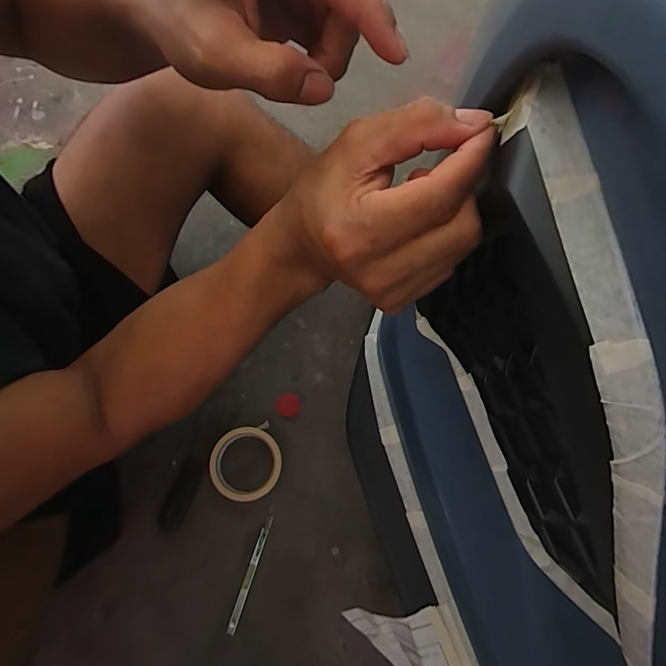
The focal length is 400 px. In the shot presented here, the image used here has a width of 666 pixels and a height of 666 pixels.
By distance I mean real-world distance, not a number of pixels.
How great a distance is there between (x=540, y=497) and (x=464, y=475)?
0.059m

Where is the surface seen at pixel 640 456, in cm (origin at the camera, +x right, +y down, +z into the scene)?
(10.4, 4.2, 13.4)

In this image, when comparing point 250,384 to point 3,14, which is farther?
point 250,384

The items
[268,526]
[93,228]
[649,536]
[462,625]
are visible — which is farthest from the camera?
[268,526]

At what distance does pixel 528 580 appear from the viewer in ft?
0.985

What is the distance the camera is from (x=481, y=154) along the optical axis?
169mm

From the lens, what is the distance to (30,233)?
0.322 meters

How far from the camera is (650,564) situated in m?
0.147

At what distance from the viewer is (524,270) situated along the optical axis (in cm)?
28.0

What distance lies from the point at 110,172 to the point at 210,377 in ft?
0.977

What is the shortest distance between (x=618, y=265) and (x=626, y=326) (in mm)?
21

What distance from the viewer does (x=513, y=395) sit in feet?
0.998

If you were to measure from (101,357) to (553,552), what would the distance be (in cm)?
36.6

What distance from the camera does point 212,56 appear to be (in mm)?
184

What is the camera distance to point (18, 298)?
0.295m

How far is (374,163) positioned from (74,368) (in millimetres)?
264

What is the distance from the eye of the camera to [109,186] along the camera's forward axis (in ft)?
1.432

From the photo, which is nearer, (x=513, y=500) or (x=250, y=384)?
(x=513, y=500)

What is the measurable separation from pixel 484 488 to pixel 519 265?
18.3 cm

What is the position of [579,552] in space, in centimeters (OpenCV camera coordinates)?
(17.1, 15.2, 27.5)

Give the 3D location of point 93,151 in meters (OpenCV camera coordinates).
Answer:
(-0.260, -0.198, 0.432)

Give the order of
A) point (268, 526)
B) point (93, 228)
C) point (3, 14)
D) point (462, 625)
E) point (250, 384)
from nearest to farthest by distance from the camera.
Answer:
point (3, 14) < point (462, 625) < point (93, 228) < point (268, 526) < point (250, 384)

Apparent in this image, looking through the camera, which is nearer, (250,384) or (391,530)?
(391,530)
